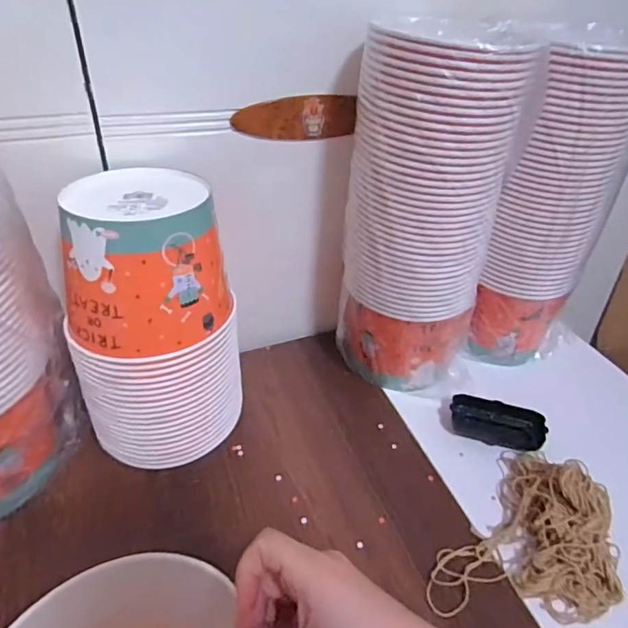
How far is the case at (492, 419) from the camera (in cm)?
59.4
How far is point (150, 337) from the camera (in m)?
0.436
